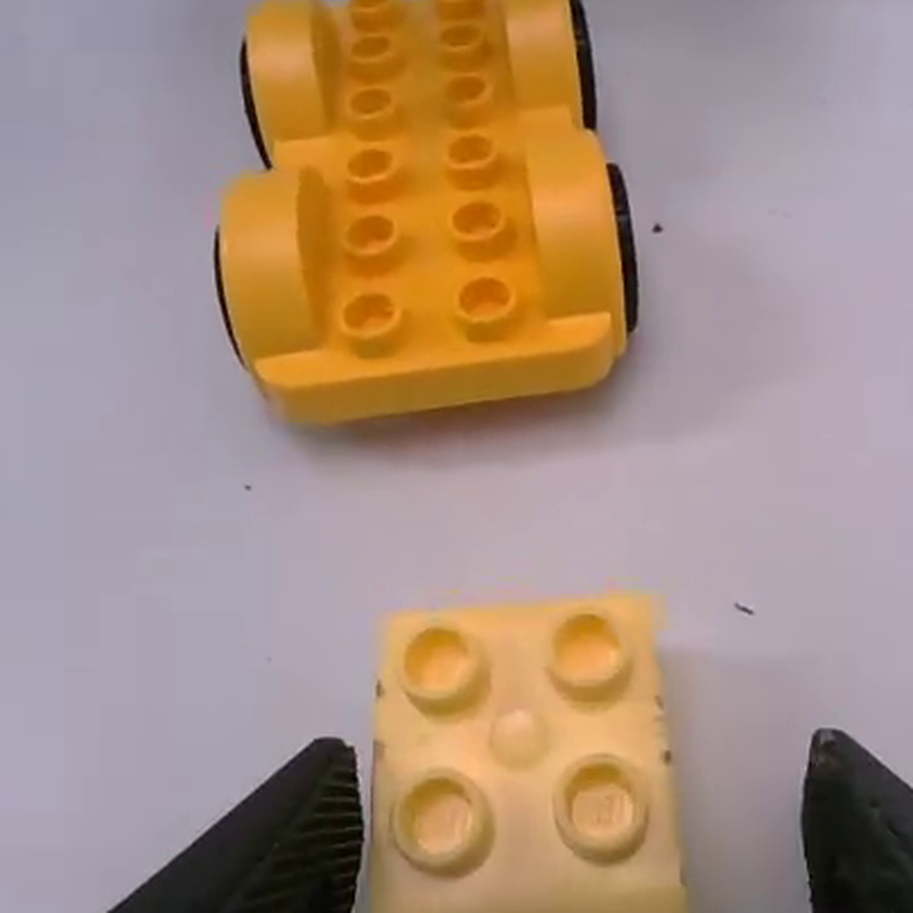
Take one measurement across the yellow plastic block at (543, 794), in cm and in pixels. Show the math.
Actual size ≈ 2.9 cm
Edges: (374, 794), (672, 794)
Size in the image = 672 - 374 = 298 px
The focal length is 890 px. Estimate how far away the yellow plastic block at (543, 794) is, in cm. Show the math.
Distance from the camera = focal length · actual size / size in the image = 890 · 2.9 / 298 = 8.7 cm
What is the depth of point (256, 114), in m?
0.15
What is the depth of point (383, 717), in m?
0.09
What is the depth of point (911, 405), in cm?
14.0
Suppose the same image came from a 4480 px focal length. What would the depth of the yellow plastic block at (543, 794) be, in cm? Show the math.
Distance from the camera = focal length · actual size / size in the image = 4480 · 2.9 / 298 = 43.6 cm
